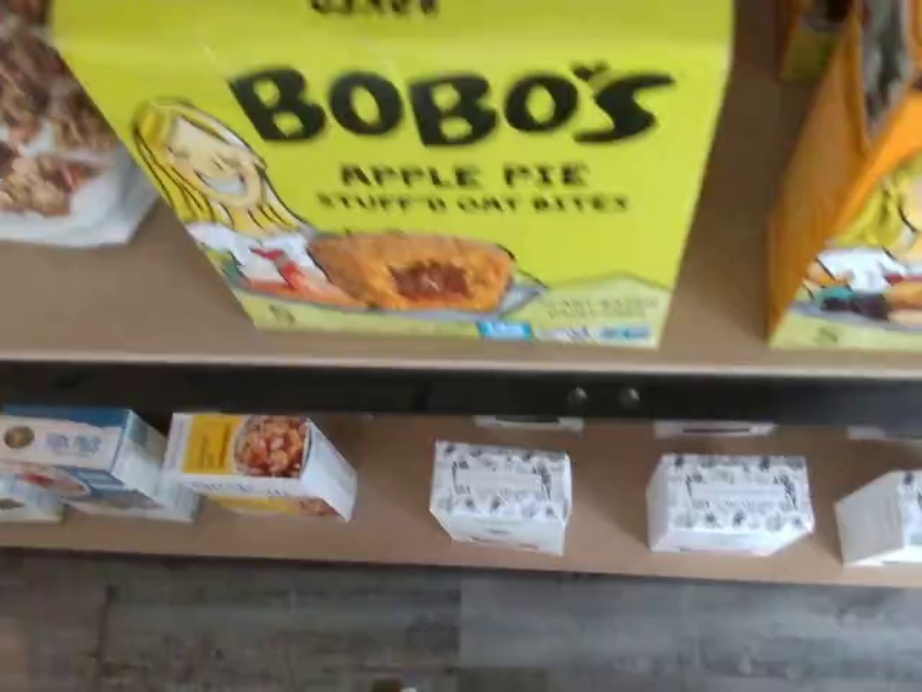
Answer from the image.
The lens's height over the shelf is 31.0 cm.
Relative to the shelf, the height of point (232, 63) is 14.7 cm.
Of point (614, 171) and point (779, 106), point (614, 171) is higher.
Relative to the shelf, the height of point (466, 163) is 11.3 cm.
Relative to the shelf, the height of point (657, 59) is 14.8 cm.
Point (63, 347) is 0.0 cm above the shelf.
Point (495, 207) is 9.4 cm above the shelf.
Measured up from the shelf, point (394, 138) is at 12.3 cm.
